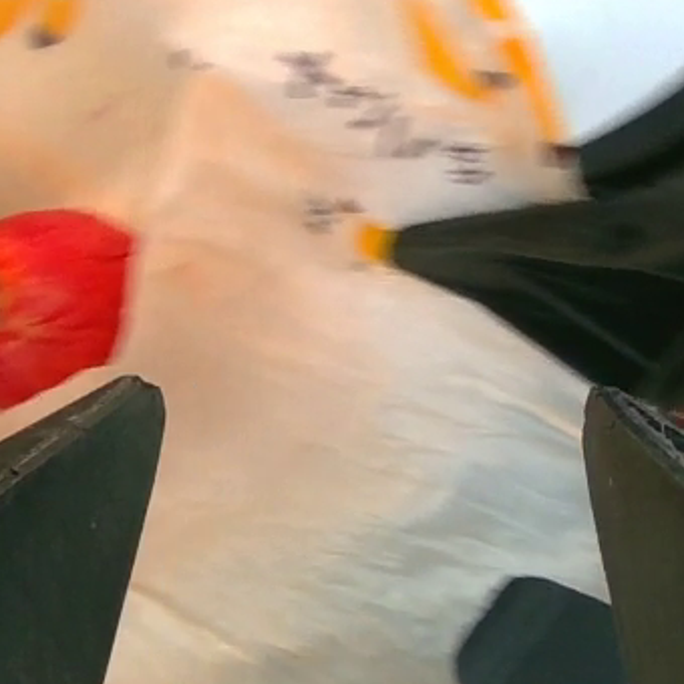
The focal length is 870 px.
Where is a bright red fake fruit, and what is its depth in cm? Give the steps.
Location: (29, 302)
Edge pixels: (34, 212), (34, 397)
Span in the image = 397 - 212 = 185 px
Actual span ≈ 5.1 cm
Depth = focal length * actual span / span in the image = 870 * 5.1 / 185 = 24.0 cm
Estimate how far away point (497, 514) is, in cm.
38.9
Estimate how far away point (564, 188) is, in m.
0.21
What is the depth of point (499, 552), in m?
0.39
